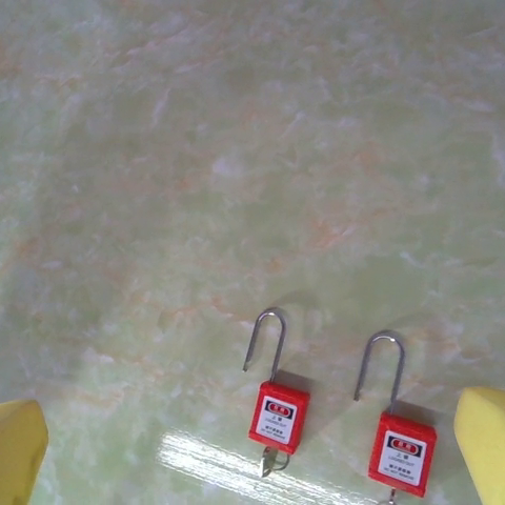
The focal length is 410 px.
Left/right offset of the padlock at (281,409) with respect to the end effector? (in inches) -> 1.2 inches right.
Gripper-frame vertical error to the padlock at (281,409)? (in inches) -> 6.9 inches down.
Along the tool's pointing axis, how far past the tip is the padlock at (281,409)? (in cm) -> 17.2 centimeters.
